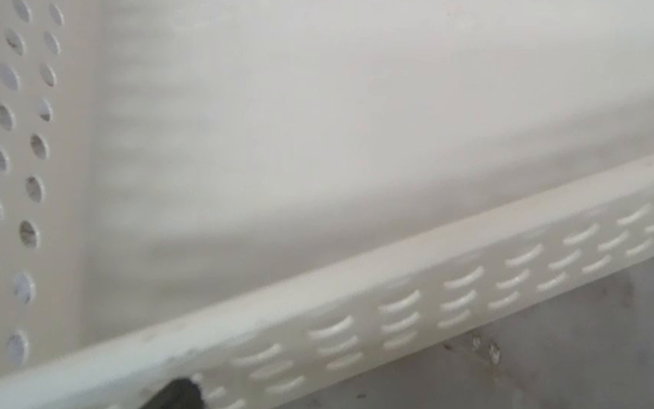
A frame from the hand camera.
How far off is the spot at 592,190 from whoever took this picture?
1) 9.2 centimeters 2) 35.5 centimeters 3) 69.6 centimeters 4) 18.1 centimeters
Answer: 1) 9.2 centimeters
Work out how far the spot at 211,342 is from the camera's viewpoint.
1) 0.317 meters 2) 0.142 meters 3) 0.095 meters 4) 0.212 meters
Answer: 3) 0.095 meters
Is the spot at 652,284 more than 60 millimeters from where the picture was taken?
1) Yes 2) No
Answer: 1) Yes
